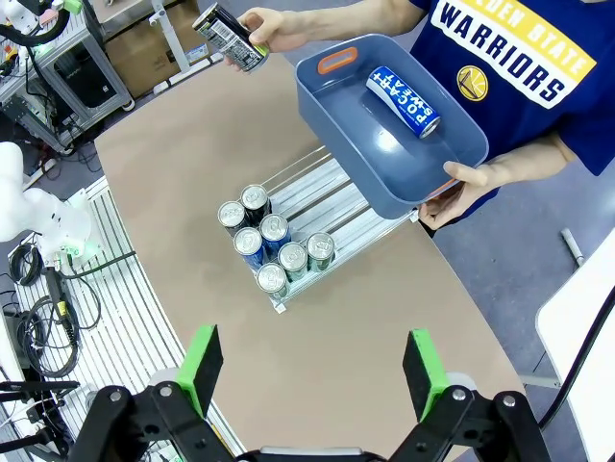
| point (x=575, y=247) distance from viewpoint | 63.4 in. |
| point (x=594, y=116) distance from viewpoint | 14.5 in. |
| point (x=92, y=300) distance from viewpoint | 33.8 in. |
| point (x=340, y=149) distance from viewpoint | 19.6 in. |
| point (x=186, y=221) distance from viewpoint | 30.6 in. |
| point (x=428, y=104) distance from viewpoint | 19.6 in. |
